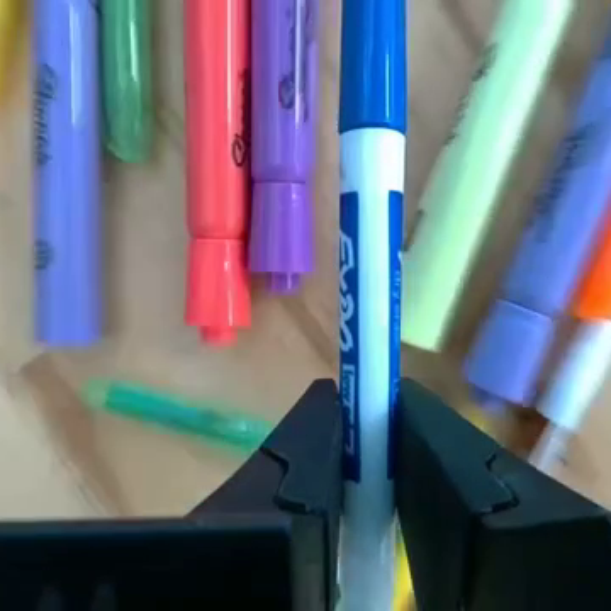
[request] Do I correct left or right to get aligned with the green marker at (465, 184)?
[reply] right
[request] In gripper-forward terms, how far away is the green marker at (465, 184) from the tips? A rough figure will do.
[reply] 4 centimetres
